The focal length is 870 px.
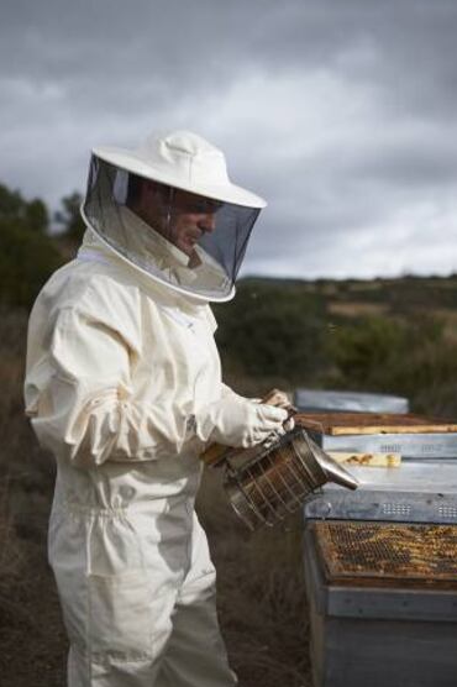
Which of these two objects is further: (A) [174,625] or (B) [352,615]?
(A) [174,625]

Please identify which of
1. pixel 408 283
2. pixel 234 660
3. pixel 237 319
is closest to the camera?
pixel 234 660

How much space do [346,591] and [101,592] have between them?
816 millimetres

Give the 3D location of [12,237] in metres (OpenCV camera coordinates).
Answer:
(-3.77, -1.85, 15.23)

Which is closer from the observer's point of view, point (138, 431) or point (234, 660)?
point (138, 431)

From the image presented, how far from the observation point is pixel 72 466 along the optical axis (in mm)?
2732

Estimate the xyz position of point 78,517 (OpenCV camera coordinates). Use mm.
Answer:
(-467, 540, 2695)

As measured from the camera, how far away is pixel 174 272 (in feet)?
9.23

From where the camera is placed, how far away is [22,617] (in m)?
4.71

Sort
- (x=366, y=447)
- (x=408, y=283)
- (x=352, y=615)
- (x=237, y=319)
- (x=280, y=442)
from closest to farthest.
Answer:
(x=352, y=615) → (x=280, y=442) → (x=366, y=447) → (x=408, y=283) → (x=237, y=319)

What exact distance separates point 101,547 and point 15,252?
12797 millimetres

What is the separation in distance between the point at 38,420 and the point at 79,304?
0.36 m

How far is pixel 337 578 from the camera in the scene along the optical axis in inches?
87.4

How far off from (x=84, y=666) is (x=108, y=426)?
2.64 feet

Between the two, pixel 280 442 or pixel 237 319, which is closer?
pixel 280 442

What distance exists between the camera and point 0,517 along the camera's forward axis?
5451mm

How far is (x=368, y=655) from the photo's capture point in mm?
2234

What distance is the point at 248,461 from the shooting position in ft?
8.82

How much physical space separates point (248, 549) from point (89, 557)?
348 cm

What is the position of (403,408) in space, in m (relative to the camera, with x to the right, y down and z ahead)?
(1.13, 0.42, 5.60)

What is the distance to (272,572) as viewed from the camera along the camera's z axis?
532 centimetres

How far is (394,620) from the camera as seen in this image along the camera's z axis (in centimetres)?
221

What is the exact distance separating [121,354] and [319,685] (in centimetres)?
110
